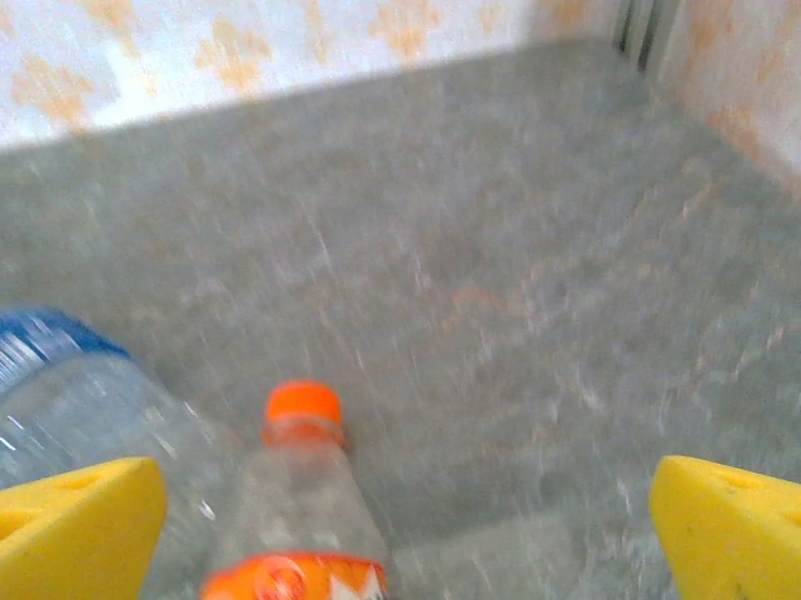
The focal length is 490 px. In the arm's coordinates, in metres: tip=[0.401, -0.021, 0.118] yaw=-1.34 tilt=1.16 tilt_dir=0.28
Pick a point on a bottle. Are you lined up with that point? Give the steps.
Bottle: pixel (298, 531)
Spot straight below the gripper: (440, 586)
Error right in the image: about -0.037 m
Error up in the image: about 0.005 m
Image right, in the arm's axes = (cos(yaw), sin(yaw)) = (cos(-1.34), sin(-1.34)) = (0.229, -0.973)
Image up, in the arm's axes = (-sin(yaw), cos(yaw)) = (0.973, 0.229)
Move = error right * image right + error up * image up = -0.037 * (0.229, -0.973) + 0.005 * (0.973, 0.229) = (-0.004, 0.037) m
New position = tip + move = (0.401, -0.021) + (-0.004, 0.037) = (0.397, 0.016) m
Distance to move = sqrt((-0.004)^2 + 0.037^2) = 0.037 m
Lined up (within 0.02 m)? 0.037 >= 0.02, so no
